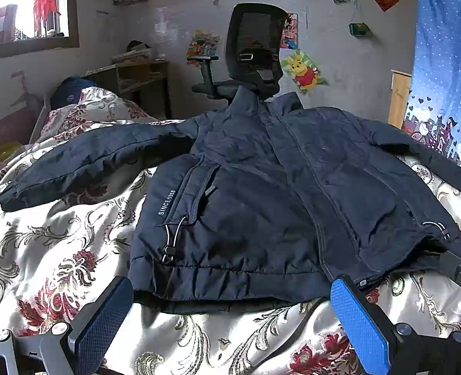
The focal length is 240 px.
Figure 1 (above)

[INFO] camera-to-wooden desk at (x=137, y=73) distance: 1255 mm
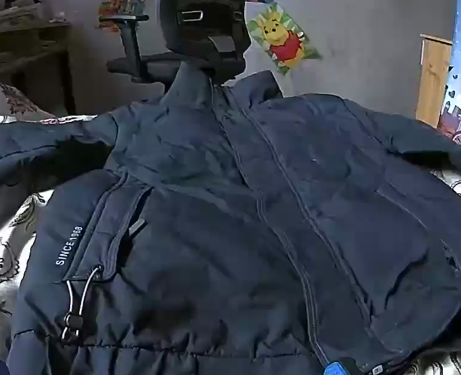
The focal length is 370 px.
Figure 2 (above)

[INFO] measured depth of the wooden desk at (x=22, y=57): 1217 mm
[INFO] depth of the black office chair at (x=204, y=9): 1231 mm
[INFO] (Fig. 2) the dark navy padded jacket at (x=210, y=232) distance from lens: 239 mm
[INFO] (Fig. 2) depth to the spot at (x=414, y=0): 2002 mm
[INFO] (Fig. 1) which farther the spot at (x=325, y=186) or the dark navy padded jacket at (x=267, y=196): the spot at (x=325, y=186)
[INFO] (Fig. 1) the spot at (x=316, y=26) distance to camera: 1659 mm
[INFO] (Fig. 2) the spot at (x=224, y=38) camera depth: 1304 mm
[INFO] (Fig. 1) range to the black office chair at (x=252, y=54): 1159 mm
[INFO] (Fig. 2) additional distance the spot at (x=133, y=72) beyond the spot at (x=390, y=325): 1030 mm
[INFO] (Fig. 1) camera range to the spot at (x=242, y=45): 1098 mm
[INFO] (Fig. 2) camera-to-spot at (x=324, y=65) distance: 2155 mm
